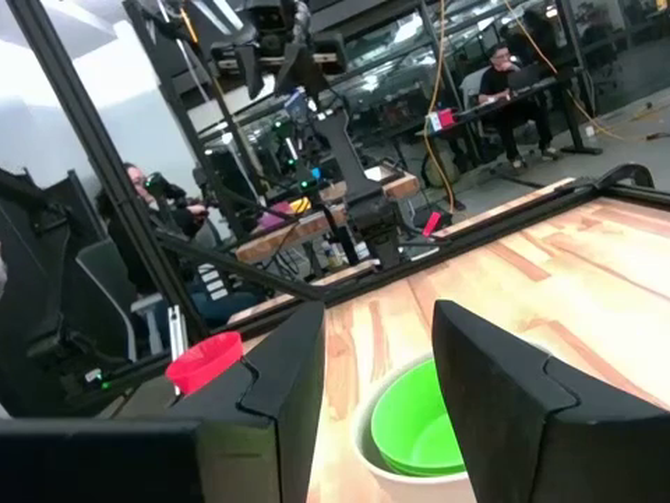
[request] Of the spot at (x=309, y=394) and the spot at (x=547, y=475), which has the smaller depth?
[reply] spot at (x=547, y=475)
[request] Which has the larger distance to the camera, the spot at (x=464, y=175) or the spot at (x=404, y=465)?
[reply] spot at (x=464, y=175)
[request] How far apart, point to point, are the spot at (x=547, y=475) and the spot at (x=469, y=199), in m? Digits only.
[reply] 3.970
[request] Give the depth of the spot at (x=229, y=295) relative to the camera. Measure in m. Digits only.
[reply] 1.956
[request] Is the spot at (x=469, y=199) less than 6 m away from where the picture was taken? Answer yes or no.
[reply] Yes.
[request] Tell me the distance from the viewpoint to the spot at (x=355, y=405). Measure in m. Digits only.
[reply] 0.474
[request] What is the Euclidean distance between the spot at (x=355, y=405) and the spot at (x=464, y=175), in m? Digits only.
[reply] 3.992
